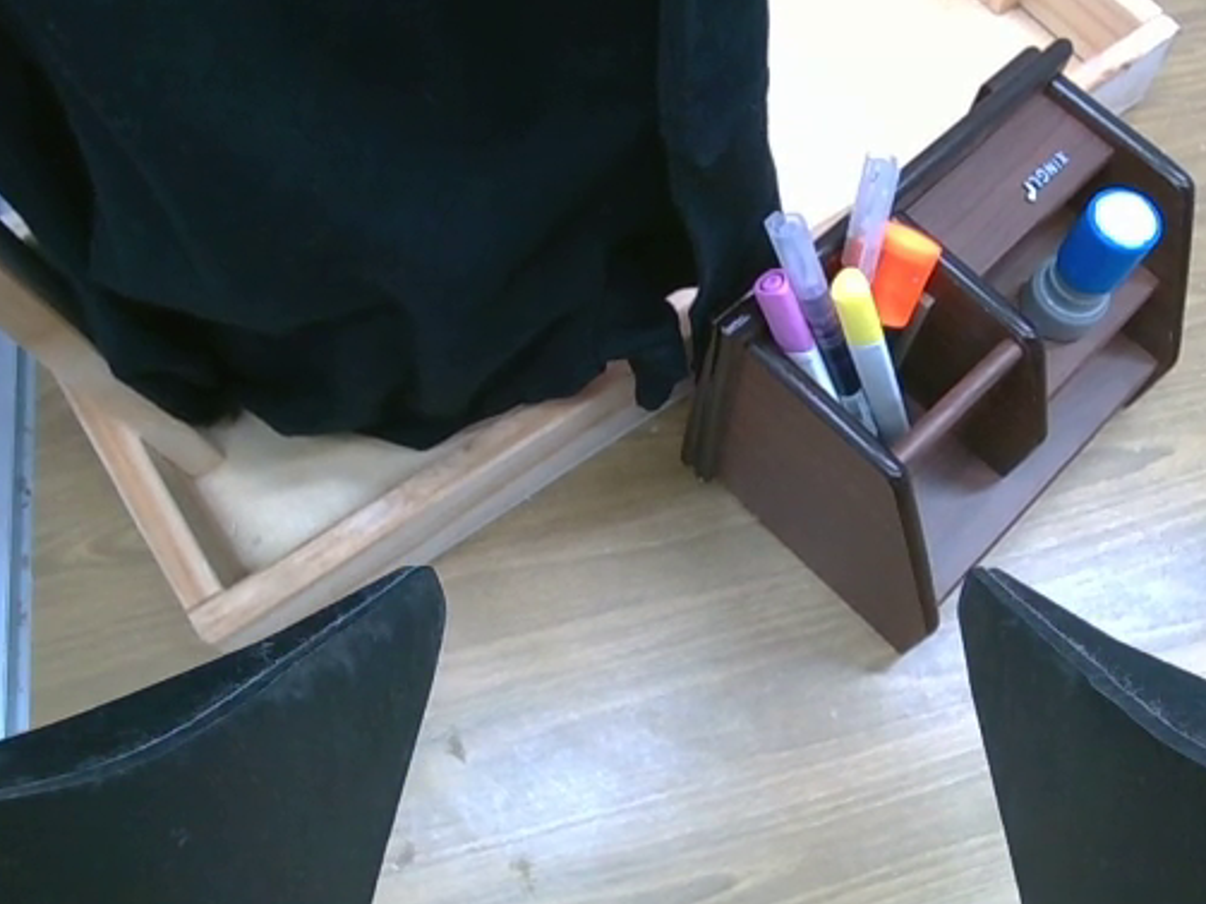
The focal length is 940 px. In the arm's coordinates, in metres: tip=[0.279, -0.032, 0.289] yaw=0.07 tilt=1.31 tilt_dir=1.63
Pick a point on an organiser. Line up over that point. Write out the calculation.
Organiser: at (888, 521)
Going straight down, the gripper lands at: (687, 789)
Gap right in the image ≈ 0.070 m
Gap up in the image ≈ 0.081 m
Image right, in the arm's axes = (cos(yaw), sin(yaw)) = (cos(0.07), sin(0.07)) = (0.998, 0.070)
Image up, in the arm's axes = (-sin(yaw), cos(yaw)) = (-0.070, 0.998)
Move = gap right × image right + gap up × image up = 0.070 × (0.998, 0.070) + 0.081 × (-0.070, 0.998) = (0.064, 0.086) m
Goal = tip + move = (0.279, -0.032) + (0.064, 0.086) = (0.343, 0.054) m
Length of the move = √(0.064² + 0.086²) = 0.107 m
Already lined up (within 0.02 m)? 0.107 ≥ 0.02, so no
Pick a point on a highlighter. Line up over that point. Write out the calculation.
Highlighter: at (775, 298)
Going straight down, the gripper lands at: (687, 789)
Gap right in the image ≈ 0.025 m
Gap up in the image ≈ 0.138 m
Image right, in the arm's axes = (cos(yaw), sin(yaw)) = (cos(0.07), sin(0.07)) = (0.998, 0.070)
Image up, in the arm's axes = (-sin(yaw), cos(yaw)) = (-0.070, 0.998)
Move = gap right × image right + gap up × image up = 0.025 × (0.998, 0.070) + 0.138 × (-0.070, 0.998) = (0.015, 0.139) m
Goal = tip + move = (0.279, -0.032) + (0.015, 0.139) = (0.294, 0.107) m
Length of the move = √(0.015² + 0.139²) = 0.140 m
Already lined up (within 0.02 m)? 0.140 ≥ 0.02, so no
